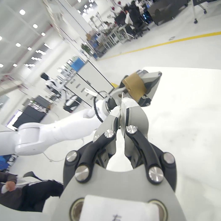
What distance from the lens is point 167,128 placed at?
0.344 m

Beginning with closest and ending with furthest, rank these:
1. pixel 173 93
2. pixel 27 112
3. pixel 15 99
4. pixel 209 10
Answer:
pixel 173 93 < pixel 209 10 < pixel 27 112 < pixel 15 99

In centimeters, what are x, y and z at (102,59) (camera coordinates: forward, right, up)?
(594.5, -43.2, 312.9)

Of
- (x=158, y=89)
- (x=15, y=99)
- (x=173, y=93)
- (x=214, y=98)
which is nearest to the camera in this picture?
(x=214, y=98)

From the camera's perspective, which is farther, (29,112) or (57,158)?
(29,112)

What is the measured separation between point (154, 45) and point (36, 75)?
6130mm

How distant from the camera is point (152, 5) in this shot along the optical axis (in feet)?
10.177

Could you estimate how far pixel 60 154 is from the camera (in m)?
2.423

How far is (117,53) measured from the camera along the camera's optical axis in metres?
4.783

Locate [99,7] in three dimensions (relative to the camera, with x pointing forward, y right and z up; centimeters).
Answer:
(495.4, -60.5, 563.6)

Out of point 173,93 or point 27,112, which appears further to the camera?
point 27,112

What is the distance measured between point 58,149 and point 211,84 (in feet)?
9.930

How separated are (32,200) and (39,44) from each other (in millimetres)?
6786

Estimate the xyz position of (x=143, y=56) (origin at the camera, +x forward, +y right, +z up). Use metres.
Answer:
(2.674, 0.955, 1.536)

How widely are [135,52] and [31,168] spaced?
4902 millimetres

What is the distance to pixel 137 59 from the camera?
2.798 metres

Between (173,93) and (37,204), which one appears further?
(37,204)

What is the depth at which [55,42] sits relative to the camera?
17.526 ft

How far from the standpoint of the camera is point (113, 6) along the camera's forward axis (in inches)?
189.21

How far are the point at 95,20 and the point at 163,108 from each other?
6959mm

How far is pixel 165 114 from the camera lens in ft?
1.240

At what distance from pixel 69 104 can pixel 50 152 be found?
1.753 meters

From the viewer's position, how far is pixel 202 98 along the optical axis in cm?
31.1
